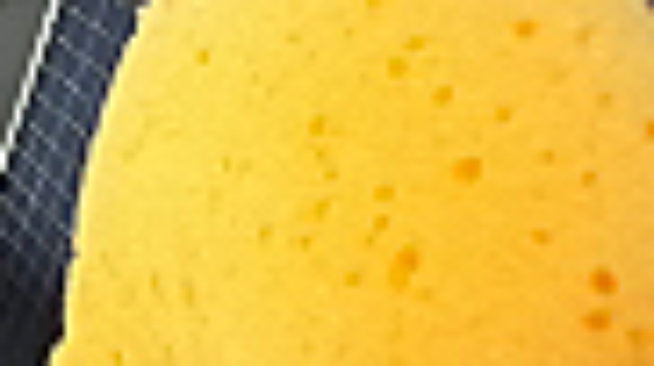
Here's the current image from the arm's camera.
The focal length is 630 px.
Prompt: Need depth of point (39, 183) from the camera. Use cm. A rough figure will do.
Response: 104 centimetres

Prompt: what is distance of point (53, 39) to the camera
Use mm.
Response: 1012 millimetres

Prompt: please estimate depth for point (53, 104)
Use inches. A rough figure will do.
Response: 40 inches

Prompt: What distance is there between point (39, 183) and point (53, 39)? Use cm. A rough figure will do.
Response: 25 centimetres

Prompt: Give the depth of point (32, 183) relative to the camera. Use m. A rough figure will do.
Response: 1.05 metres

